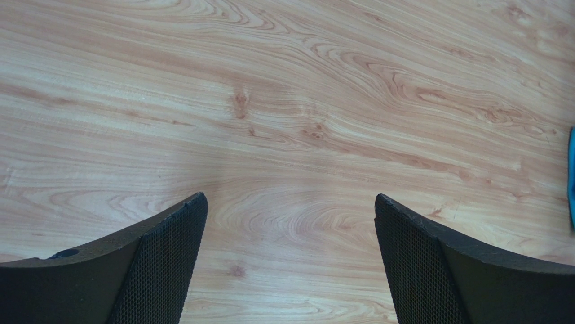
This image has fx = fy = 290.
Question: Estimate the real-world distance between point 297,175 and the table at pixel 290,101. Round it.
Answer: Straight line: 0.08 m.

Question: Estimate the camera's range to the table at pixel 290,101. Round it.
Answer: That's 0.33 m.

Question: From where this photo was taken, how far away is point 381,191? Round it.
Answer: Somewhere near 0.35 m.

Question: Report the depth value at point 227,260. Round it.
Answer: The camera is 0.29 m from point 227,260.

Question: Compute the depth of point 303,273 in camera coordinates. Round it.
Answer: Point 303,273 sits about 0.31 m away.

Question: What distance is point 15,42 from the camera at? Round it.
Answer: The depth is 0.25 m.

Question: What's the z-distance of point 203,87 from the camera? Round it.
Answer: 0.29 m, roughly.

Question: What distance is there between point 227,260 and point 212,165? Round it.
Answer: Roughly 0.09 m in a straight line.

